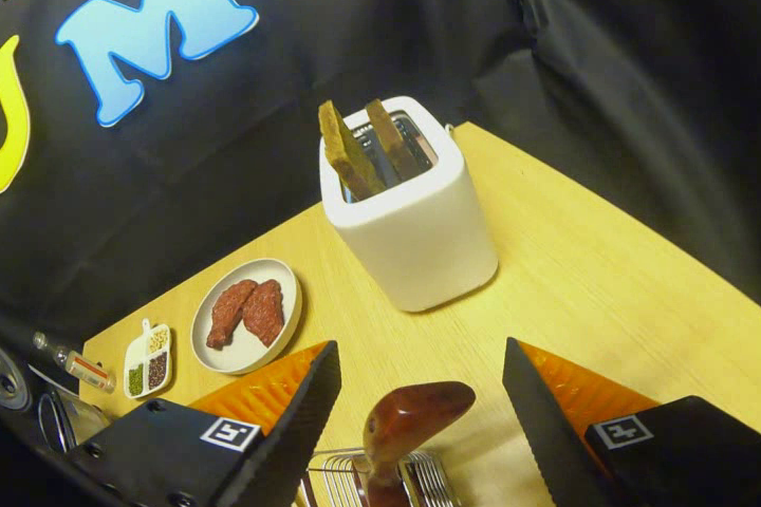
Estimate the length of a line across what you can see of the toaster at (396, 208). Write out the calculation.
True span ≈ 11.1 cm
Edges: (338, 233), (470, 178)
Apparent span = √((470 - 338)² + (233 - 178)²) = 143 px
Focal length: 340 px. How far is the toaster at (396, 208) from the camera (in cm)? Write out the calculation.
Distance from the camera = focal length × true span / apparent span = 340 × 11.1 / 143 = 26.4 cm
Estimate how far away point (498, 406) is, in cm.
22.6
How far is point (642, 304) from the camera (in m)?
0.249
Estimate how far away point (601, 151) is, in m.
0.700
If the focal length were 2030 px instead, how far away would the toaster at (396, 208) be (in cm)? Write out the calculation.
Distance from the camera = focal length × true span / apparent span = 2030 × 11.1 / 143 = 157.6 cm
